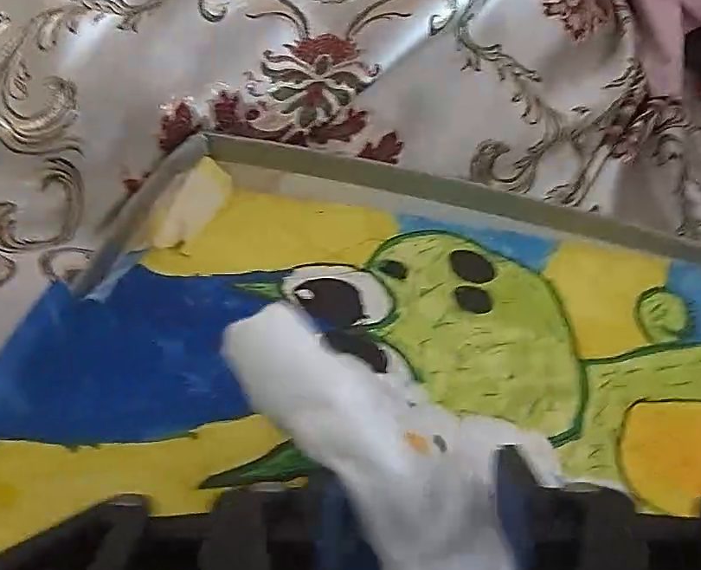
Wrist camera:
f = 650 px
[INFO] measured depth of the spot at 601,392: 11.0 inches
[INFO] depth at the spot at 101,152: 12.5 inches
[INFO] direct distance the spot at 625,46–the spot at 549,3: 3.0 inches
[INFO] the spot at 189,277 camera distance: 11.8 inches
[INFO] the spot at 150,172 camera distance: 12.9 inches
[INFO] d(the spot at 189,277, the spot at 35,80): 5.7 inches
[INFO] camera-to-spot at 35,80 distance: 12.2 inches
